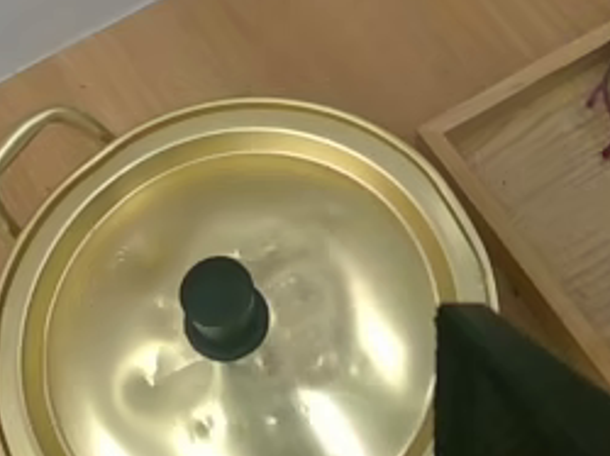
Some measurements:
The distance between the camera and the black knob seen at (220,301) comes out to 0.287 metres.
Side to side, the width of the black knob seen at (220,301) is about 0.027 metres.
